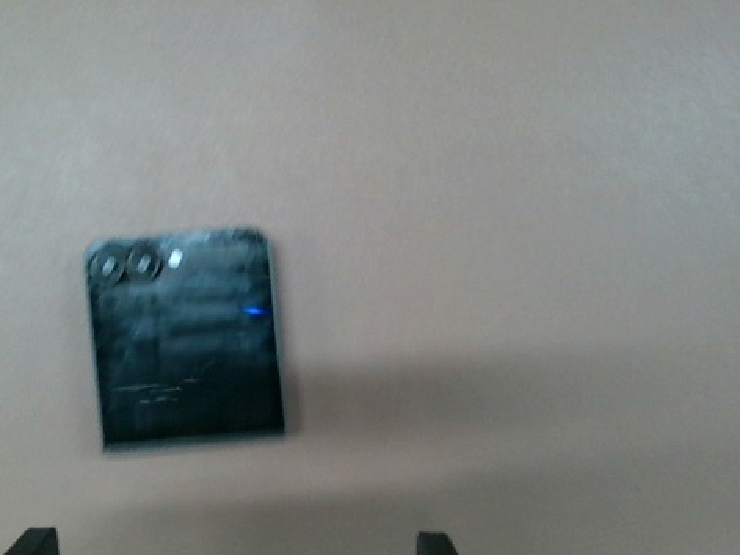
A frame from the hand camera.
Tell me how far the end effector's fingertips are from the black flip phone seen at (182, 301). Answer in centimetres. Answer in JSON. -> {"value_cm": 10.6}
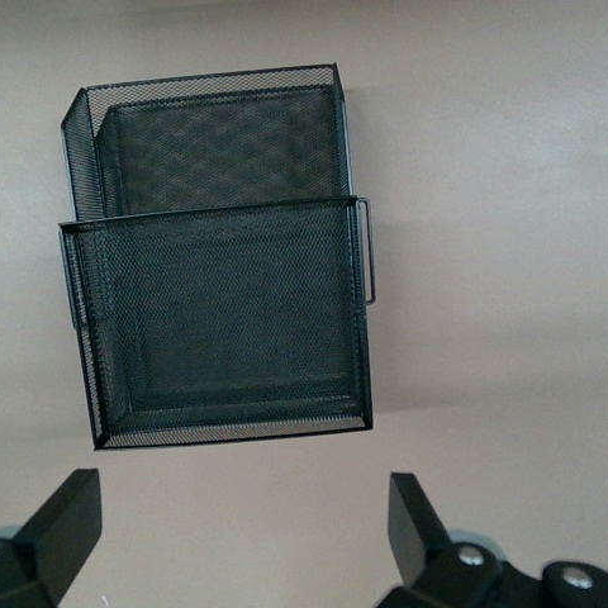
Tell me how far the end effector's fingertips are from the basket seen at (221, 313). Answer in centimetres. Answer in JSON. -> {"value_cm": 39.7}
